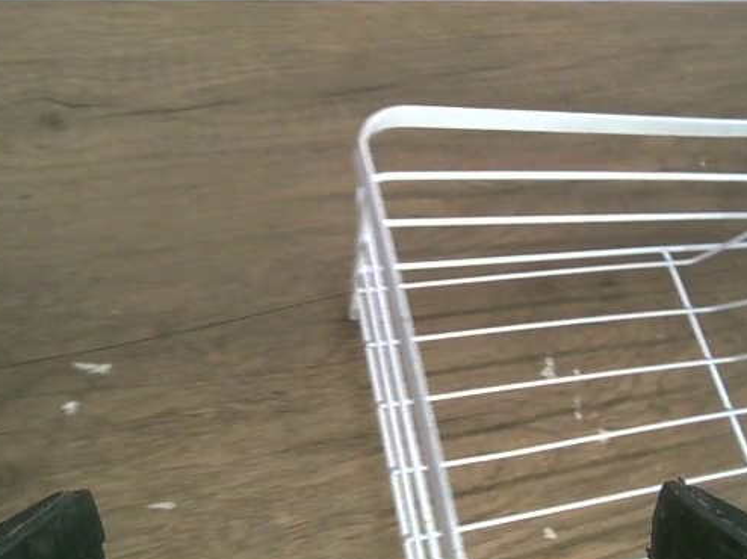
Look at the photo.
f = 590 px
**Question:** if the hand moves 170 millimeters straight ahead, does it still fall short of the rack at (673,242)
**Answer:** Yes

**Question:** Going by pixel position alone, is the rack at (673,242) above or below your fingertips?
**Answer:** Above

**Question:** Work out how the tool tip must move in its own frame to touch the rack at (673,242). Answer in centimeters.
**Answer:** 19.9 right / 5.3 down / 30.2 forward

